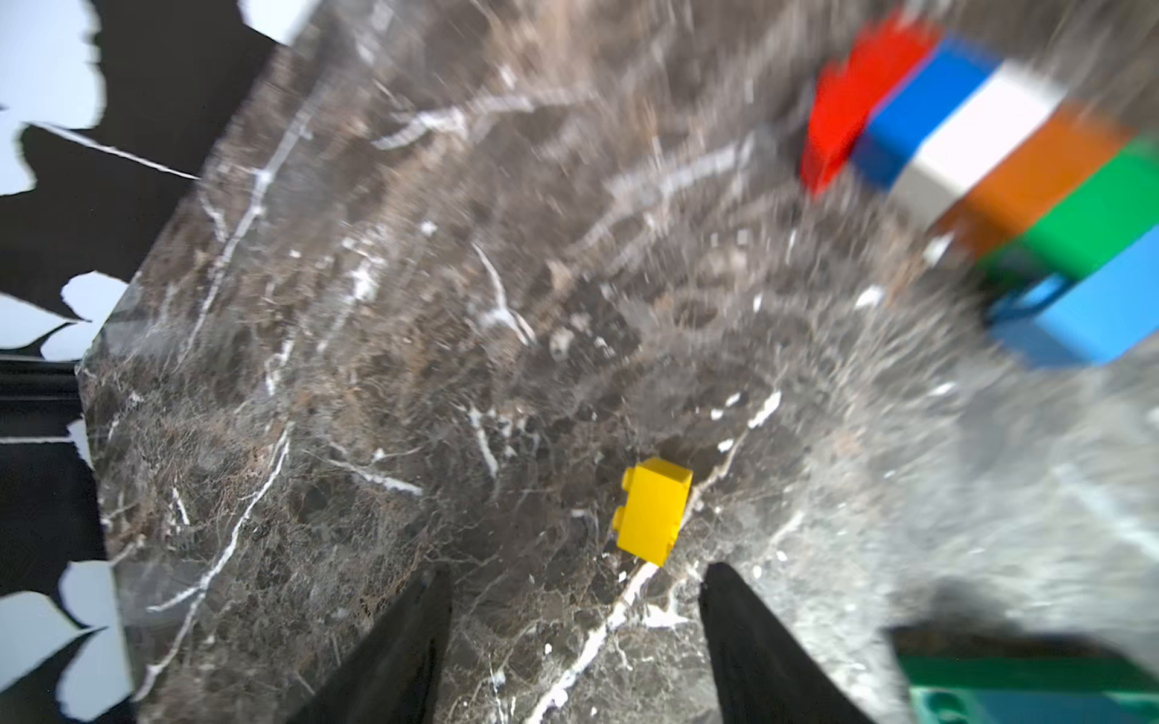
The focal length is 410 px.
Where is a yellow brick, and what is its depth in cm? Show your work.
Pixel: (652, 511)
Endpoints: (625, 504), (682, 518)
Apparent size = sqrt((682 - 625)^2 + (518 - 504)^2) = 59 px
True size: about 2.3 cm
Distance from the camera = focal length * true size / apparent size = 410 * 2.3 / 59 = 16.0 cm
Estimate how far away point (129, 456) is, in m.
0.398
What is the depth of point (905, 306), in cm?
15.9
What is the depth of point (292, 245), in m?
0.325
